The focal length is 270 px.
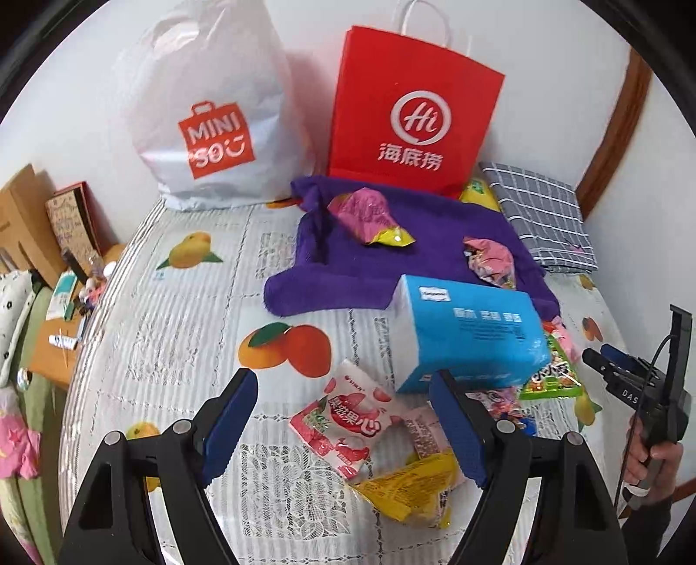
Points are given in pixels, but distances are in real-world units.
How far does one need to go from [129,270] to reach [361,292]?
0.287 metres

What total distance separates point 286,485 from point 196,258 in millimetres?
259

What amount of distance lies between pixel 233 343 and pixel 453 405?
0.645 ft

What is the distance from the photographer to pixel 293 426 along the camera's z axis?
18.9 cm

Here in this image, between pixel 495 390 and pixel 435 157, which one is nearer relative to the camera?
pixel 495 390

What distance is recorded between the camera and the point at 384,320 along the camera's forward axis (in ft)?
0.874

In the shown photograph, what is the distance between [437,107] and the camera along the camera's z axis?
27.6 cm

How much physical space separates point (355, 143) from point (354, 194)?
0.103 metres

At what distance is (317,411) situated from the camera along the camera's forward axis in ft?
0.620

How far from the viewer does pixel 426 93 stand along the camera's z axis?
10.24 inches

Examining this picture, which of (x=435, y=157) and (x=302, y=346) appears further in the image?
(x=435, y=157)

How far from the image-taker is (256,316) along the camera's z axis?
247mm

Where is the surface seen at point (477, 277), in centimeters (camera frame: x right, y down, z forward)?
(17.8, -3.3, 32.3)

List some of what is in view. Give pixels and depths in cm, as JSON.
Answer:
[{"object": "purple towel", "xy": [382, 251], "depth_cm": 32.6}, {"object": "red Haidilao paper bag", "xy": [413, 113], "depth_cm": 28.5}, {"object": "pink-and-white gummy packet", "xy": [343, 421], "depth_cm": 18.6}, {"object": "blue tissue pack", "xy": [470, 330], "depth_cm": 19.9}, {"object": "white Miniso bag", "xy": [208, 117], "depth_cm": 23.1}]

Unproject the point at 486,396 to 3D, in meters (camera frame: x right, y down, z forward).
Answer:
(0.126, 0.083, 0.201)

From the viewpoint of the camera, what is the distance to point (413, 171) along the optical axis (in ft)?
1.191

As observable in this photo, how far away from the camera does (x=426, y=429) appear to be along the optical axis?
7.39 inches

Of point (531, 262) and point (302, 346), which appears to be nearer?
point (302, 346)
